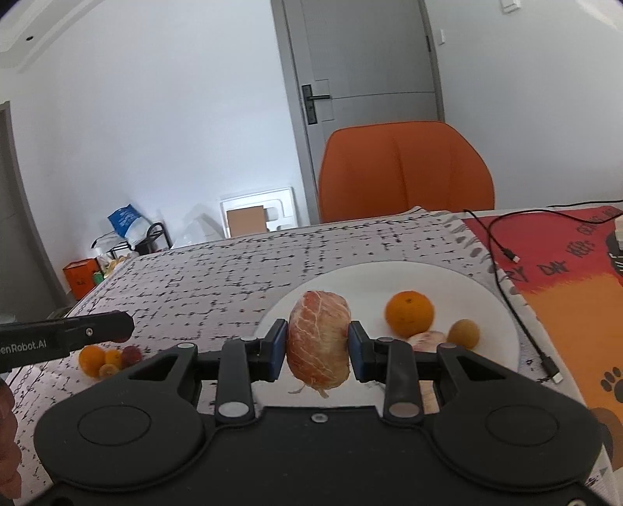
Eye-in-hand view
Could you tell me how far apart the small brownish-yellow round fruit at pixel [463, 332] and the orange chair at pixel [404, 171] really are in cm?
Roughly 62.8cm.

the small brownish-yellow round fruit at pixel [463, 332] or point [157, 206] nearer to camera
Looks like the small brownish-yellow round fruit at pixel [463, 332].

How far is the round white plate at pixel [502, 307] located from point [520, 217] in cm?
That's roughly 34.0cm.

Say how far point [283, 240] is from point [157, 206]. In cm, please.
I get 171.2cm.

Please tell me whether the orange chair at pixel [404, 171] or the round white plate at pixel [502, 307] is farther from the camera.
That's the orange chair.

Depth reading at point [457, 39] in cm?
Looks like 99.7cm.

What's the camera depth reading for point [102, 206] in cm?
It's 176.1cm away.

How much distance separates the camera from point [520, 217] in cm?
I'd say 43.5cm.

